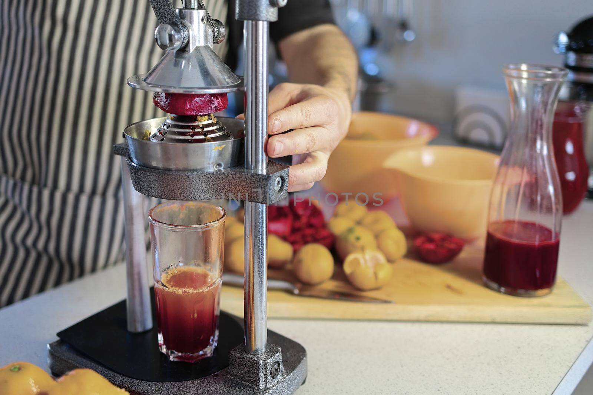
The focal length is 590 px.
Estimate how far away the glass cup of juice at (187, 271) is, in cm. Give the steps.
Edges: (186, 201), (186, 361)
Physical span across the view ≈ 17.2 cm
Span in the image = 361 - 201 = 160 px
Depth = focal length * physical span / span in the image = 590 * 17.2 / 160 = 63.4 cm
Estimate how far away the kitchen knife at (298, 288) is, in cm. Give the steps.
Edges: (222, 278), (390, 303)
Physical span across the view ≈ 24.4 cm
Span in the image = sqrt((390 - 222)^2 + (303 - 278)^2) = 170 px
Depth = focal length * physical span / span in the image = 590 * 24.4 / 170 = 84.7 cm
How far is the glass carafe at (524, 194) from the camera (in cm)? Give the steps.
Edges: (540, 65), (517, 295)
Physical span across the view ≈ 33.1 cm
Span in the image = sqrt((540 - 517)^2 + (295 - 65)^2) = 231 px
Depth = focal length * physical span / span in the image = 590 * 33.1 / 231 = 84.5 cm
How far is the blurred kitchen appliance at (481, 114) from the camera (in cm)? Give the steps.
Edges: (481, 88), (481, 147)
Physical span across the view ≈ 17.0 cm
Span in the image = 147 - 88 = 59 px
Depth = focal length * physical span / span in the image = 590 * 17.0 / 59 = 170.0 cm
